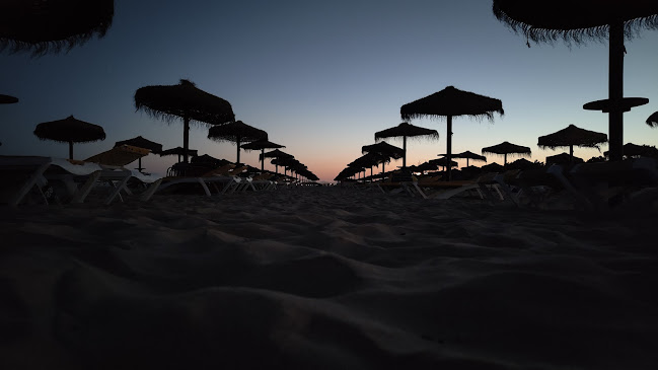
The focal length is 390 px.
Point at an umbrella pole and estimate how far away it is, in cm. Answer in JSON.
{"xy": [615, 91], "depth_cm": 425.2}
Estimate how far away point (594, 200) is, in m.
3.674
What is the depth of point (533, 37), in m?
5.162
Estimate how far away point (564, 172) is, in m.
3.680
